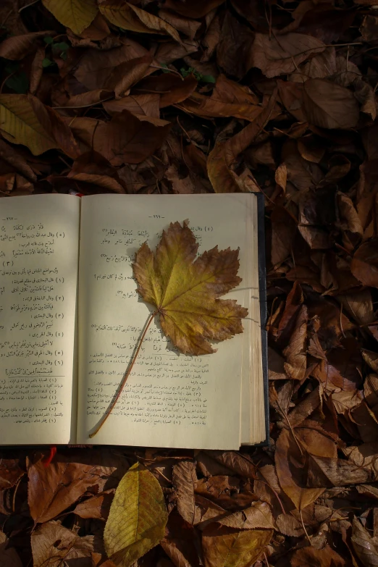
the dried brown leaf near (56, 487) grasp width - 51 mm
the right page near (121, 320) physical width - 164 mm
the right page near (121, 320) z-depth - 598 mm
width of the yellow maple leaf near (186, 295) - 110 mm
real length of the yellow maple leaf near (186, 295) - 220 mm
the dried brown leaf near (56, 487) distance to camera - 590 mm
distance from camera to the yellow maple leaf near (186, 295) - 579 mm
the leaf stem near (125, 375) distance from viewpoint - 592 mm
